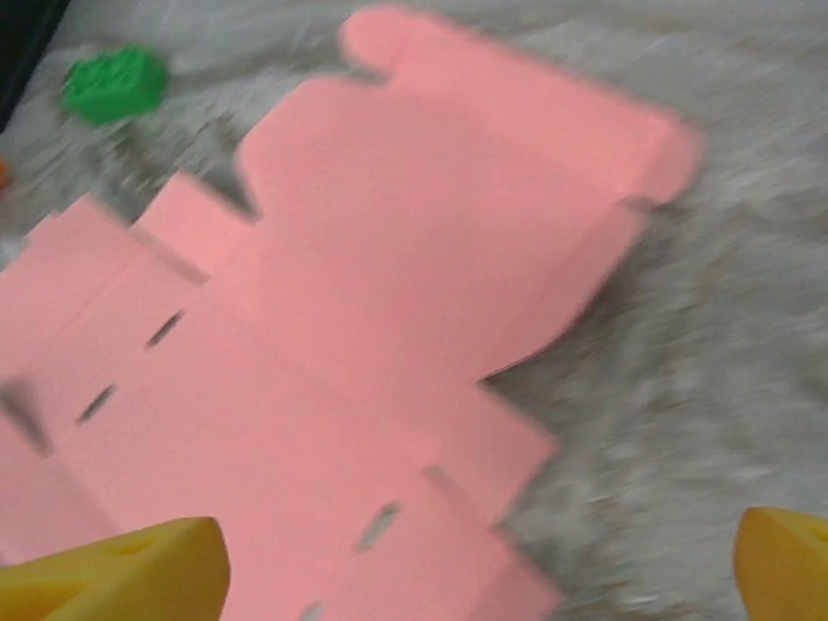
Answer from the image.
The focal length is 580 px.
### the green block how wide
Use cm.
3.7 cm

### What size is the green block along its longest edge? Use cm.
5.9 cm

### Looking at this photo, what's the depth of the green block? Use cm.
32.6 cm

